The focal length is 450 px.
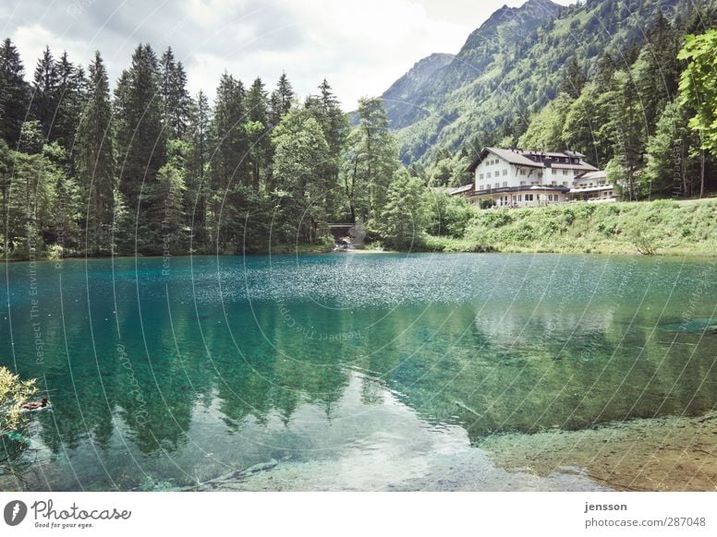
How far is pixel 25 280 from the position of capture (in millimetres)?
26416

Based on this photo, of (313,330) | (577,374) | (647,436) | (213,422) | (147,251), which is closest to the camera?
(647,436)

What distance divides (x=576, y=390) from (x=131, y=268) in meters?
33.2

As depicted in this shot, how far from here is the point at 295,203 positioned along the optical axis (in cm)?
4994

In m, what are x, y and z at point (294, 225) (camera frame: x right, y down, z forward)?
(-7.21, -4.83, 50.38)

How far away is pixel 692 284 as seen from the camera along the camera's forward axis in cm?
2229

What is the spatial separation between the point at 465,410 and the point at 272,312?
1170 cm

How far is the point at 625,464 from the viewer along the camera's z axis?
596 centimetres

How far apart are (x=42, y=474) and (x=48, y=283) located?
917 inches

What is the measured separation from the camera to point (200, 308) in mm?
19724

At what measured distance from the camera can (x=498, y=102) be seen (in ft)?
212

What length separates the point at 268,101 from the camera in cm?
5572

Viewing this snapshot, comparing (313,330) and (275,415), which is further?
(313,330)

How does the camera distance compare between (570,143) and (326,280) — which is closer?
(326,280)

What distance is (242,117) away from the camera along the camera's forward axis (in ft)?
165

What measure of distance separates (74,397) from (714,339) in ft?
53.5

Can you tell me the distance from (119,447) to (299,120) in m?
49.6

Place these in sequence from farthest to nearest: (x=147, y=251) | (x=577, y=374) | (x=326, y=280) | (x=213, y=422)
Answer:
1. (x=147, y=251)
2. (x=326, y=280)
3. (x=577, y=374)
4. (x=213, y=422)

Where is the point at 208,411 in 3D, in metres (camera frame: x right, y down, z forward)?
(-2.94, 2.79, 8.77)

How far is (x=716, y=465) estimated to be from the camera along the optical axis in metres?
5.78

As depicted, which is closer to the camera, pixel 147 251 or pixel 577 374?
pixel 577 374

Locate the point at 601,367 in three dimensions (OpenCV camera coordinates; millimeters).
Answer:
(5852, 2396, 10885)

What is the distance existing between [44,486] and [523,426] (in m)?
7.32
